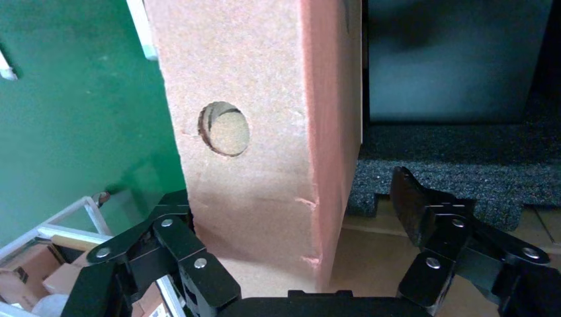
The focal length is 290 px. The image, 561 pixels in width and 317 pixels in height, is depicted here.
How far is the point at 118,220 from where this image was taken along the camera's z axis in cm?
156.1

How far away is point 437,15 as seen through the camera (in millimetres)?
299

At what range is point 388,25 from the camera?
1.042 ft

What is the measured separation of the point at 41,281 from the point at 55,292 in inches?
10.18

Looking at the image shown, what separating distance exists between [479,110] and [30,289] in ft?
5.20

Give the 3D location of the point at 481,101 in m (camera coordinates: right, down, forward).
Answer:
(0.224, -0.068, 0.319)

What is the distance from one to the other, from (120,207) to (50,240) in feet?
1.08

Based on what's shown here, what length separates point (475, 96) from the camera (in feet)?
1.04

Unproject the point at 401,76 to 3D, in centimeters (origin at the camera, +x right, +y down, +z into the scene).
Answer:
(14.3, -10.2, 34.1)

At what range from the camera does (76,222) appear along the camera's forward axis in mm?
1457

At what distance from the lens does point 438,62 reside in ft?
1.04

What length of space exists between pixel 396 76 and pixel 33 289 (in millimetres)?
1524

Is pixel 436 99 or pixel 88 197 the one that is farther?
pixel 88 197

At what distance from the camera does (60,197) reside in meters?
1.54

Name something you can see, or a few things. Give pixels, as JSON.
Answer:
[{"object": "small box", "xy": [264, 132]}]

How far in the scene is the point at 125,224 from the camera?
61.87 inches

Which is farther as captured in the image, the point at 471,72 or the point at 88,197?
the point at 88,197
